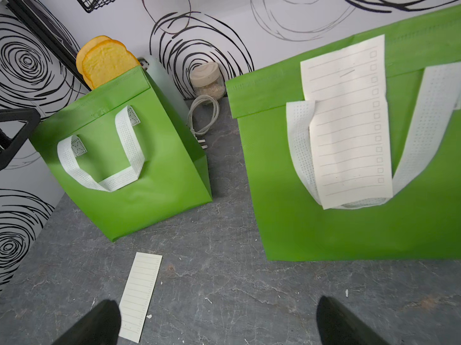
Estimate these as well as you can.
How far left/right must the TCP travel to sit in line with the green bag at <443, 219>? Round it. Answer: right 9 in
How far away from the viewer does the green bag at <443, 219> sit? Round it. Answer: roughly 8 in
